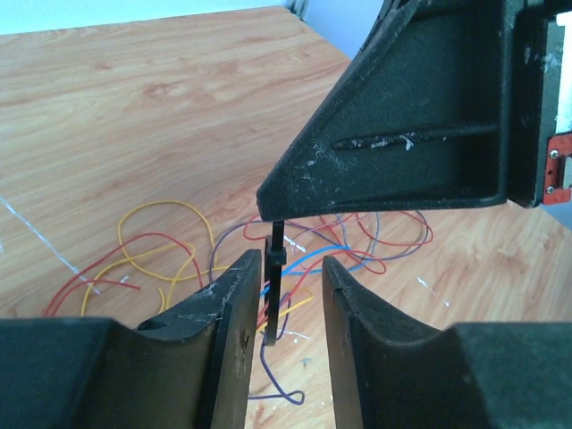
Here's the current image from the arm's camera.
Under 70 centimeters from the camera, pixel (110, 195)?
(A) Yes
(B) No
(A) Yes
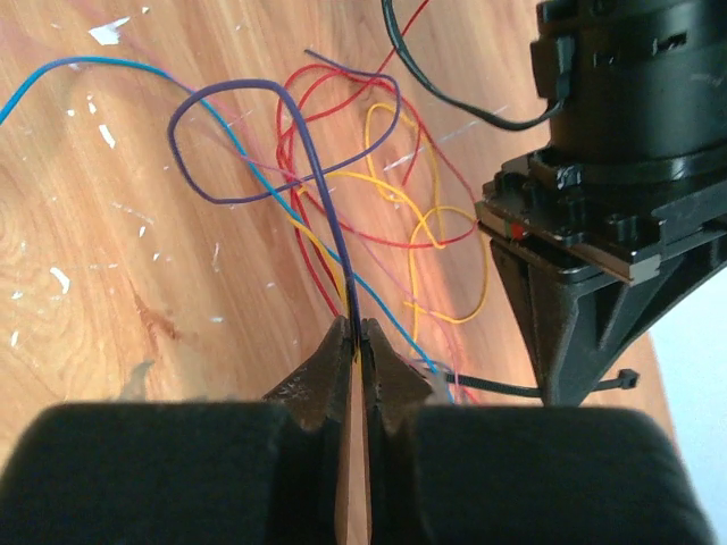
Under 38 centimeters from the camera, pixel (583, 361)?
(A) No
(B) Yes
(B) Yes
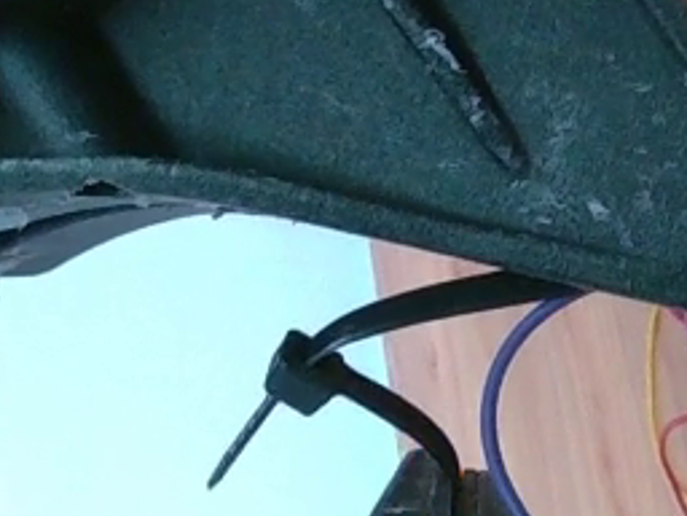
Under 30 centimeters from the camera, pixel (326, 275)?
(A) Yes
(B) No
(B) No
